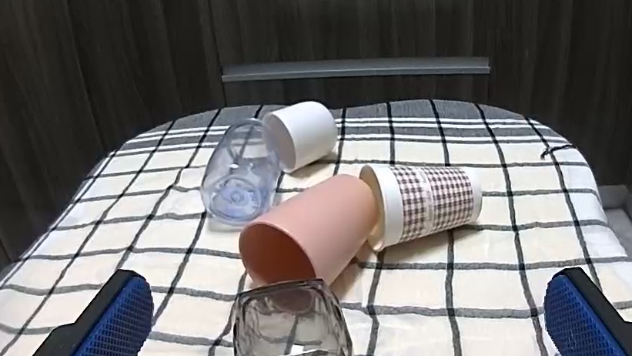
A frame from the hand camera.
Query: If the column index for the pink cup near (312, 235) were accidentally copied from the paper cup near (419, 200), would it be too large or too small, with columns numbered left to right?
Result: Too large.
Query: From the viewpoint of someone standing in front of the camera but facing away from the lens, on which side, left or right, does the pink cup near (312, 235) sit relative to the paper cup near (419, 200)?
Result: Left.
